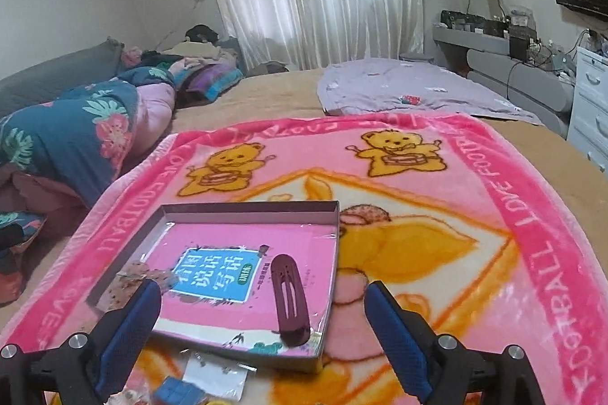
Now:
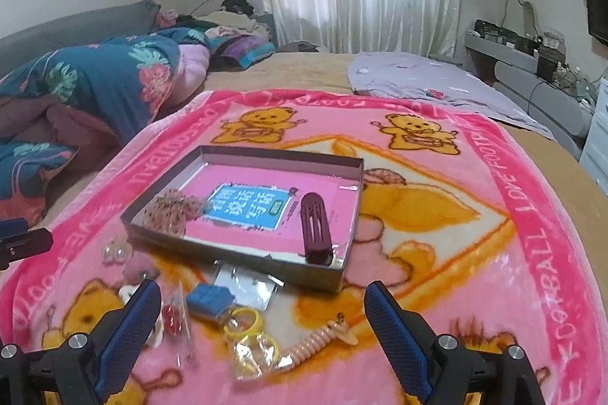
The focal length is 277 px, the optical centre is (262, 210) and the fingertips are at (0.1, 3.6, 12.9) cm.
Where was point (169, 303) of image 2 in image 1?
[141, 398]
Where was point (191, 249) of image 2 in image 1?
[158, 335]
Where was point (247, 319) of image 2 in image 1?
out of view
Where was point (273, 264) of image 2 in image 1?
[244, 348]
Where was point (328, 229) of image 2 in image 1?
[303, 296]
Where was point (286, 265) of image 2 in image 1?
[258, 349]
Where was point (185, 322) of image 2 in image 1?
out of view
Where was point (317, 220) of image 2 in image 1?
[290, 286]
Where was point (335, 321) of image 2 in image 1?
out of view
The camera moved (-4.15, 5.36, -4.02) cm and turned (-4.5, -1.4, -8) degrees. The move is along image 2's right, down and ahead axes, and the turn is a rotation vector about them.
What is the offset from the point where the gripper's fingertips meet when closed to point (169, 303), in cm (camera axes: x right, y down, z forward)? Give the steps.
Same point in image 1: (141, 398)
Lens distortion: too large to triangulate
Estimated depth ≈ 25.0 cm
Right of the camera ≈ -9.1 cm
Down from the camera ≈ 9.2 cm
From the fingertips = (right, down, depth) - fingertips = (-9.1, 9.2, 25.0) - (0.1, 3.6, 12.9) = (-9.2, 5.6, 12.1) cm
Would the fingertips close on that exact spot? no
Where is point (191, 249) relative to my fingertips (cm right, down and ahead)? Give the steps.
Same point in image 1: (158, 335)
Lens distortion: too large to triangulate
Estimated depth ≈ 31.3 cm
Right of the camera ≈ -8.2 cm
Down from the camera ≈ 4.6 cm
From the fingertips = (right, down, depth) - fingertips = (-8.2, 4.6, 31.3) - (0.1, 3.6, 12.9) = (-8.3, 1.0, 18.4) cm
Would the fingertips close on that exact spot? no
